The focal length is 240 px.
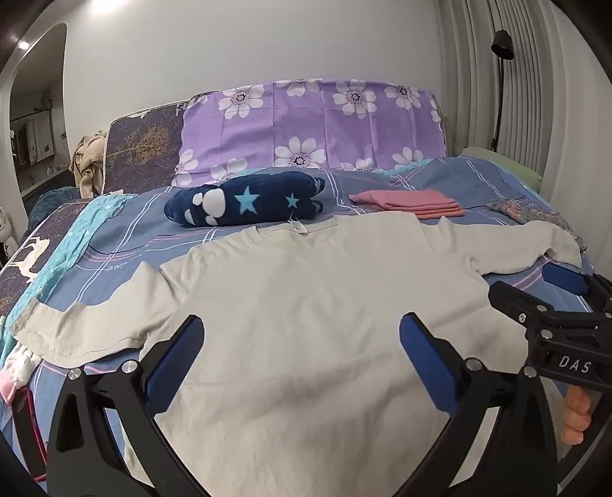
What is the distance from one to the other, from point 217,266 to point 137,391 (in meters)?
0.309

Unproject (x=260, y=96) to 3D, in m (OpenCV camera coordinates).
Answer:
(-0.221, -0.766, 0.995)

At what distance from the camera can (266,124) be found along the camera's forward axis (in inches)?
39.51

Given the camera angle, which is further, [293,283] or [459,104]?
[459,104]

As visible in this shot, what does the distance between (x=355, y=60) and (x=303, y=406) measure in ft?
5.029

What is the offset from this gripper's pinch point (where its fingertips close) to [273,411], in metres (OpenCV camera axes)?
(-0.026, 0.102, 0.034)

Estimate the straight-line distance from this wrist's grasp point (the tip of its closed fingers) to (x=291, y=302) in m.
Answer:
0.154

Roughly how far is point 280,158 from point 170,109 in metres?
0.699

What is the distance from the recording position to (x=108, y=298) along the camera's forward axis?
0.309m

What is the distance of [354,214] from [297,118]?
0.779 m

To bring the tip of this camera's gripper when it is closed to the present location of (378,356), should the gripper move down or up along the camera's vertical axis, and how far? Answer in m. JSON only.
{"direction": "down", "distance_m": 0.067}

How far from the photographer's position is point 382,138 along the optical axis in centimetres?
107.3

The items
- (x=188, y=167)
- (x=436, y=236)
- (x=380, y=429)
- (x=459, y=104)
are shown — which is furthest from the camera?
(x=459, y=104)

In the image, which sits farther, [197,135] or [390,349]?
[197,135]

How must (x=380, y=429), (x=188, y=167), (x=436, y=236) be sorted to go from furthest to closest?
(x=188, y=167) > (x=436, y=236) > (x=380, y=429)

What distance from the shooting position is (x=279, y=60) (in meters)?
0.980

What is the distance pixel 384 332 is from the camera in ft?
0.752

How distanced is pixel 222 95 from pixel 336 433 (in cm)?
134.9

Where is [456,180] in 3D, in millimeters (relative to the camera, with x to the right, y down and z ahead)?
(561, -255, 716)

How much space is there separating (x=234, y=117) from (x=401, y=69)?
108.4 centimetres

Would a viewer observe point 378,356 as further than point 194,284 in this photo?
No

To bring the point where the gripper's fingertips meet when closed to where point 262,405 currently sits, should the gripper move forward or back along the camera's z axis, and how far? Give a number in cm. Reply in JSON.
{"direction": "forward", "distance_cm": 3.8}

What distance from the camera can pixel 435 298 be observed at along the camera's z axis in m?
0.258

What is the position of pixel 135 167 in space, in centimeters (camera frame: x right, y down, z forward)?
(-86.5, -41.9, 93.5)

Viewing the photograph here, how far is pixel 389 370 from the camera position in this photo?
187 millimetres

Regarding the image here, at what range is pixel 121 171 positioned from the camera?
0.920 m

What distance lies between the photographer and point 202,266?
13.76 inches
